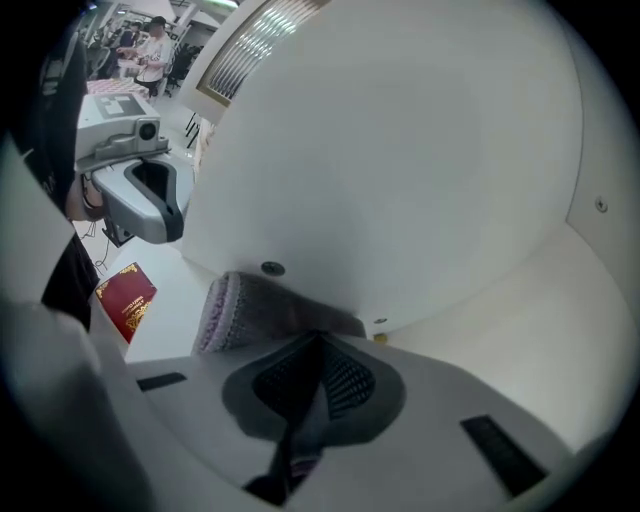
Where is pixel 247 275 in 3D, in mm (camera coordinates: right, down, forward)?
(-48, 12, 91)

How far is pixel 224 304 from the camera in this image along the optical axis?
85 millimetres

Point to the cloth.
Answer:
(250,306)

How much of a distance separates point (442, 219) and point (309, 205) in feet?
0.219

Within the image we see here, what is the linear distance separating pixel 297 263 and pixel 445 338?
0.191m

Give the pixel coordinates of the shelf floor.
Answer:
(560, 321)

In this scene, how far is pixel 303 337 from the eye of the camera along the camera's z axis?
97 millimetres

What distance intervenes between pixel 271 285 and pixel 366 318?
10.1cm

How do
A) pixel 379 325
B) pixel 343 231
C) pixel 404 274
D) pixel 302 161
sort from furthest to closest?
pixel 379 325 → pixel 404 274 → pixel 343 231 → pixel 302 161

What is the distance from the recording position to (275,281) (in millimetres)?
97

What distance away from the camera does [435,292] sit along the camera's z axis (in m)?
0.114

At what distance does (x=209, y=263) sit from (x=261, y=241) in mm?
46

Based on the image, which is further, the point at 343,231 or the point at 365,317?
the point at 365,317

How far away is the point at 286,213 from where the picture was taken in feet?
0.208

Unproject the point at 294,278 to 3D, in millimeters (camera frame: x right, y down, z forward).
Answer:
(-18, 14, 96)

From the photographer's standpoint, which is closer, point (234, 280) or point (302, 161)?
point (302, 161)

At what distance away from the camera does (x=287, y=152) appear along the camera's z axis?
0.046 metres

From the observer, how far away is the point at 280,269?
90 millimetres

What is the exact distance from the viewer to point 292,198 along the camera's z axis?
0.059 meters
